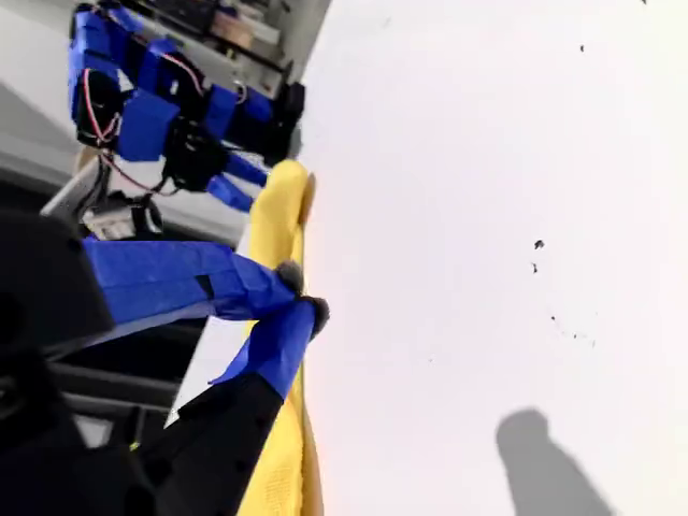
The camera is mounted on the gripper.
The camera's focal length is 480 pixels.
I'm trying to figure out if point <393, 341> or point <610, 286> is closer to the camera. Which?
a: point <610, 286>
b: point <393, 341>
a: point <610, 286>
is the camera less than 30 centimeters away from point <526, 197>
a: No
b: Yes
b: Yes
Which has the larger depth value, point <317, 468> or point <477, 157>?
a: point <317, 468>
b: point <477, 157>
a: point <317, 468>
Point <317, 468> from point <526, 197>, distance?
a: 9.4 centimeters
b: 33.2 centimeters
c: 17.6 centimeters
d: 62.6 centimeters
c: 17.6 centimeters
depth of point <662, 155>
a: 21.2 centimeters
b: 13.8 centimeters
b: 13.8 centimeters
distance camera point <414, 341>
a: 10.0 centimeters
b: 22.0 centimeters
b: 22.0 centimeters
distance from point <393, 341> to point <610, 286>?
a: 11.1 centimeters
b: 19.9 centimeters
c: 35.5 centimeters
d: 6.2 centimeters
a: 11.1 centimeters
